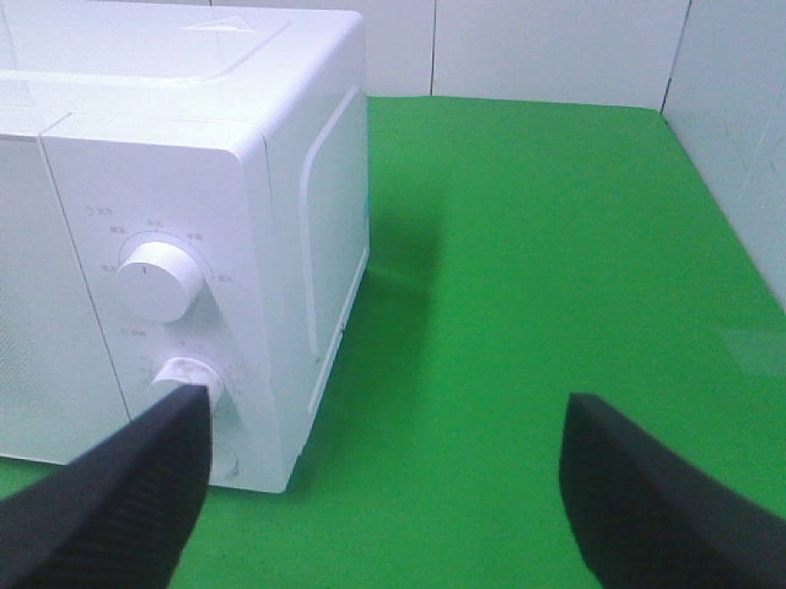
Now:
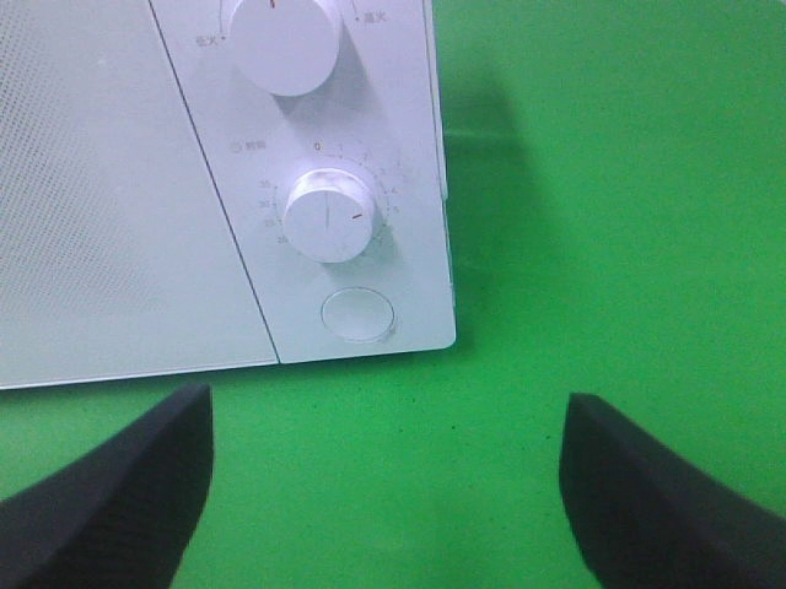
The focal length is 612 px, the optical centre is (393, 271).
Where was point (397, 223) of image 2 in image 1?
[241, 402]
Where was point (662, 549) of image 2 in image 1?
on the gripper
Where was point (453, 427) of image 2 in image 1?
[261, 561]
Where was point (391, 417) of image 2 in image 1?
[220, 540]
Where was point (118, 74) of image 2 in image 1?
[45, 275]
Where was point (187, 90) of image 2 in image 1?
[92, 293]
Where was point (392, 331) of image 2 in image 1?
[235, 473]
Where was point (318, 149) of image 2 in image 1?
[184, 345]
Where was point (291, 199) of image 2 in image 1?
[156, 377]
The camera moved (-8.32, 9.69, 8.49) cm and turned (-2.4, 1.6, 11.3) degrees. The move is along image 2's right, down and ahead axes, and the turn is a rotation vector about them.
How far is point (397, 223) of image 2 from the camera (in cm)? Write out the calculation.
In image 1: (241, 402)
Lens distortion: small
With the camera's turn undone = (241, 402) rotated by (2.4, -1.6, -11.3) degrees = (250, 405)
Disparity in y = 405 - 223 = 182 px
Pixels from centre = 405 - 271 = 134 px
Depth = (focal length * move down - pixels from centre * move ahead) / disparity = (612 * 9.69 - 134 * 8.49) / 182 = (5930.28 - 1137.66) / 182 = 4792.62 / 182 = 26.3 cm
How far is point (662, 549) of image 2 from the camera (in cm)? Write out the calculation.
In image 1: it moves with the camera, so can't triangulate
Estimated depth ~ 9.0 cm
